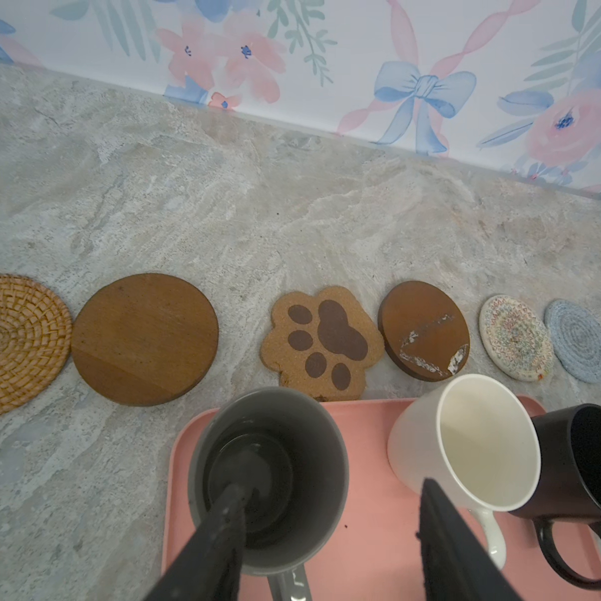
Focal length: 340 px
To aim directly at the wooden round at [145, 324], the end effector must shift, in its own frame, down.
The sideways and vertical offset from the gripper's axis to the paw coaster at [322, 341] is 0.2 inches to the left and 3.4 inches down.
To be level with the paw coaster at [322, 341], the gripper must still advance 8.4 inches.
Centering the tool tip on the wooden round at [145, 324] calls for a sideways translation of 5.9 inches to the left.
